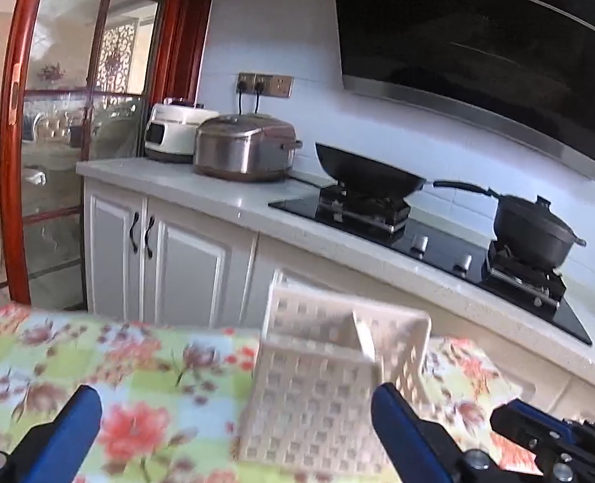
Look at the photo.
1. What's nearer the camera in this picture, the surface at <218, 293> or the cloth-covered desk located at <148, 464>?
The cloth-covered desk located at <148, 464>
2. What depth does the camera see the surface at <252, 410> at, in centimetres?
About 23.5 cm
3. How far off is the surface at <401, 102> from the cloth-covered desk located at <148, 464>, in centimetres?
About 112.3 cm
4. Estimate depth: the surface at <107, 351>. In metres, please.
About 0.354 m
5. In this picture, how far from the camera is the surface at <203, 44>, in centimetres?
About 140.1 cm
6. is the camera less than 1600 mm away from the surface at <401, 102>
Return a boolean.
True
